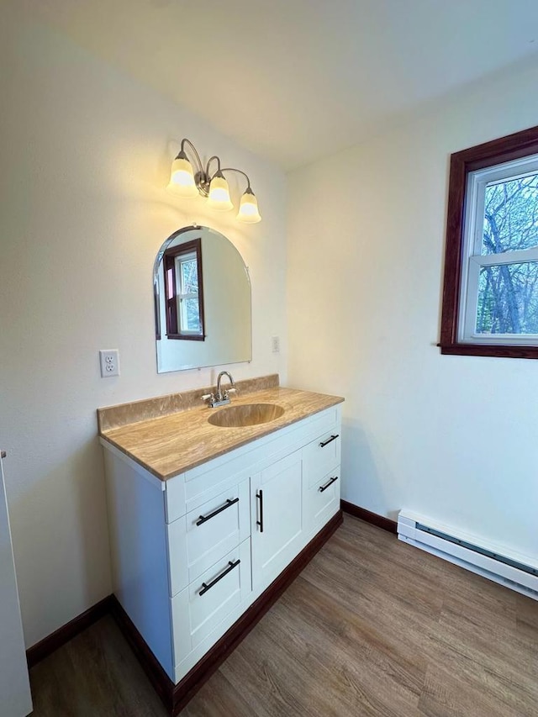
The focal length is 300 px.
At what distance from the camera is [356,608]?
1.37 m

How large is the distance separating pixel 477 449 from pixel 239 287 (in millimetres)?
1625

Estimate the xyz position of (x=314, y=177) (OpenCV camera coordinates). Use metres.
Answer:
(0.31, -1.21, 1.99)

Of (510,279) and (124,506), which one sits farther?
(510,279)

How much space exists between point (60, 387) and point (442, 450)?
1.90m

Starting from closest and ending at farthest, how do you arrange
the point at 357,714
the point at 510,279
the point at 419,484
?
the point at 357,714, the point at 510,279, the point at 419,484

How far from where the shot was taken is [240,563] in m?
1.22

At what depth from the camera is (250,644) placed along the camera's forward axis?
3.99ft

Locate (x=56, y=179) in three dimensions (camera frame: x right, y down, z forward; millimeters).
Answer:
(-816, -689, 1141)

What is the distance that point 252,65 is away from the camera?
1246 millimetres

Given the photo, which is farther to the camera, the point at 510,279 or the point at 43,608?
the point at 510,279

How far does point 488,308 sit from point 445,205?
57 centimetres

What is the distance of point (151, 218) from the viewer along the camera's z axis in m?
1.42

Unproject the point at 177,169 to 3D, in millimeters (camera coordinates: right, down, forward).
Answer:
(-414, -858, 1346)

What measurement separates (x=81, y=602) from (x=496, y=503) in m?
2.02

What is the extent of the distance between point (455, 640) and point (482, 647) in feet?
0.32

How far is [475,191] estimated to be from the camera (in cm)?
151

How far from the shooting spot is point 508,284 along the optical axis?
1452mm

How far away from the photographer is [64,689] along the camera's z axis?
1.07 metres

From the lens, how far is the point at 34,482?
114cm

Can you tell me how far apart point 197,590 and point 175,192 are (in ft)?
5.39

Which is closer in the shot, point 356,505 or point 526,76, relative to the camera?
point 526,76

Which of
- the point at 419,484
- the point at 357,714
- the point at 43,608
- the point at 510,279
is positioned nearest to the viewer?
the point at 357,714
